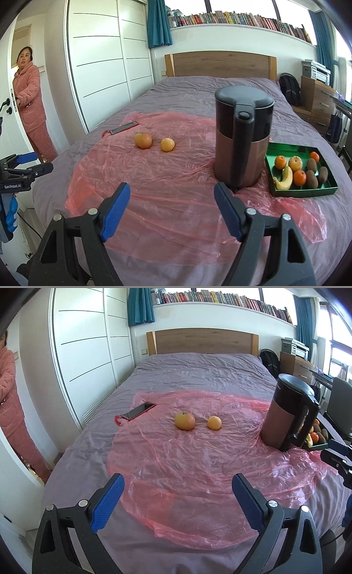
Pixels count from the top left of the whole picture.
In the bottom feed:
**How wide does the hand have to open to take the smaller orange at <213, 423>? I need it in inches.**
around 2.0 in

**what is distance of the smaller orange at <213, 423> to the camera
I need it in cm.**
around 46.3 cm

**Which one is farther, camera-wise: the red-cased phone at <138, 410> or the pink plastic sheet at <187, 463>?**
the red-cased phone

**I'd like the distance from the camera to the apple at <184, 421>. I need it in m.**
around 0.466 m

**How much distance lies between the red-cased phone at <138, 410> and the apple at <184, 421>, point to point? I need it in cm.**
around 27.0 cm

